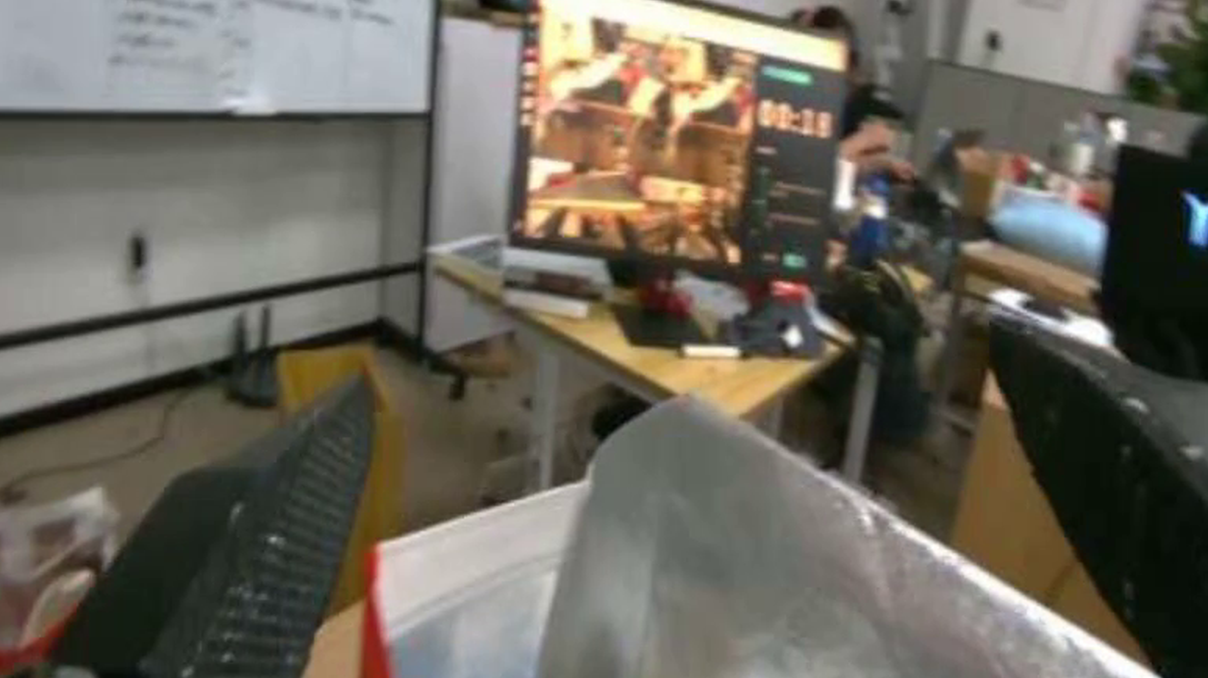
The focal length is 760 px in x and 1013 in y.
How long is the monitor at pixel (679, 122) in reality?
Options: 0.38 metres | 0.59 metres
0.59 metres
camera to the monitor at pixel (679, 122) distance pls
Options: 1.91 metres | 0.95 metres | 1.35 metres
1.35 metres
